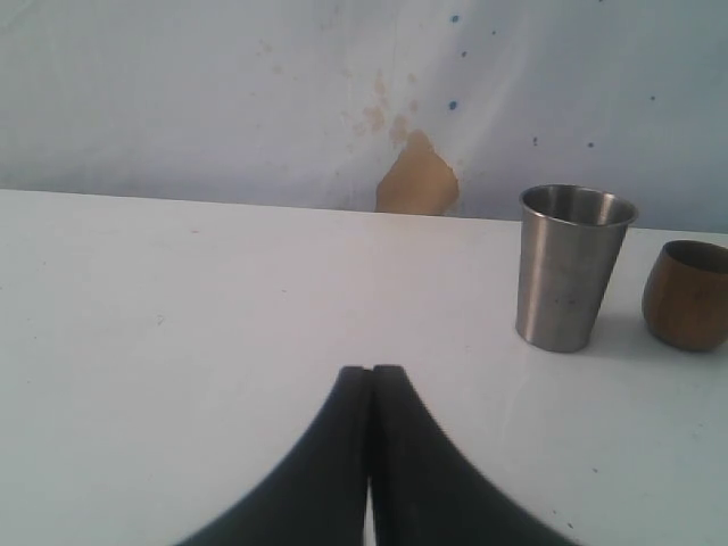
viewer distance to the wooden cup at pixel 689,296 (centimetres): 45.5
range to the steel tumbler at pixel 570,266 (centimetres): 43.6
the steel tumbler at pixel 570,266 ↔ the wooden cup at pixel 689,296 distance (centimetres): 10.6
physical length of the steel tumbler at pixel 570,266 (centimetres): 14.4
